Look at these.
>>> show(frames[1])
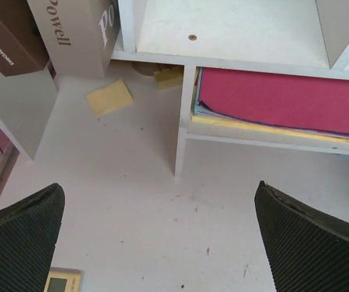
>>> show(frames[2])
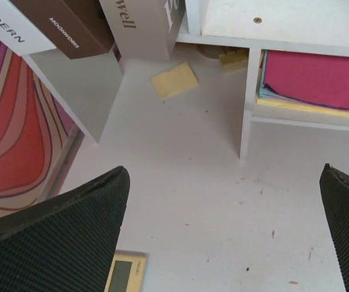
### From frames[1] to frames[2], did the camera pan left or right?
Left

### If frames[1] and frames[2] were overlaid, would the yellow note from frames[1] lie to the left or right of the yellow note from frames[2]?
Left

